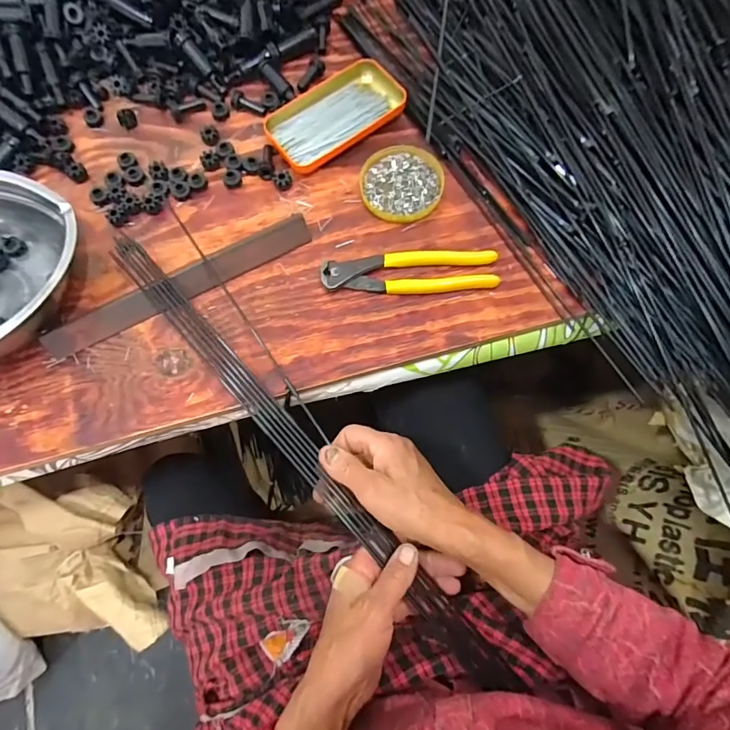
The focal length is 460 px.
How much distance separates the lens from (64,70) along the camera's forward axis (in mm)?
511

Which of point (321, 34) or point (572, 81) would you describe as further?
point (321, 34)

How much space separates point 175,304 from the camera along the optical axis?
424 mm

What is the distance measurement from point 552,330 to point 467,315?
0.09 meters

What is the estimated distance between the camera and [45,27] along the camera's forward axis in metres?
0.51

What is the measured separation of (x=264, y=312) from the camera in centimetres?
43.6

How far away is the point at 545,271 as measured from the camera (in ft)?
1.48

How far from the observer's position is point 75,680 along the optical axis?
1.02 meters

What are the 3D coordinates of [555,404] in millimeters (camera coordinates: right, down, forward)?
(503, 106, 1221)

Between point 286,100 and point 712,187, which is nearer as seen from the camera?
point 712,187

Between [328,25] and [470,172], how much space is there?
0.841 ft

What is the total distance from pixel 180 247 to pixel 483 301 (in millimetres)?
307

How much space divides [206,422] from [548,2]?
1.797 feet

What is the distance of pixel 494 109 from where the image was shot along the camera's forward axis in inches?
18.66

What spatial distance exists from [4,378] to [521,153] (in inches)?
21.36

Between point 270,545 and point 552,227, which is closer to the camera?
point 552,227

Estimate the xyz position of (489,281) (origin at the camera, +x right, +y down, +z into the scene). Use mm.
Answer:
(117, -78, 439)

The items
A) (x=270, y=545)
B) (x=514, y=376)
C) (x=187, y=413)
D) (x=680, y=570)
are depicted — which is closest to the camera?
(x=187, y=413)

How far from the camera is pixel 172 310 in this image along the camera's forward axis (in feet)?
1.39

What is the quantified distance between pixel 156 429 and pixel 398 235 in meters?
0.30

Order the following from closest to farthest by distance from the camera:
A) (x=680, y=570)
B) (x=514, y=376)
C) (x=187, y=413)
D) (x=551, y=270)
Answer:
(x=187, y=413)
(x=551, y=270)
(x=680, y=570)
(x=514, y=376)

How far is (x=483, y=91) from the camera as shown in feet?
1.58

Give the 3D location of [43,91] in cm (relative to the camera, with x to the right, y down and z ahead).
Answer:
(-35.2, -29.9, 50.5)
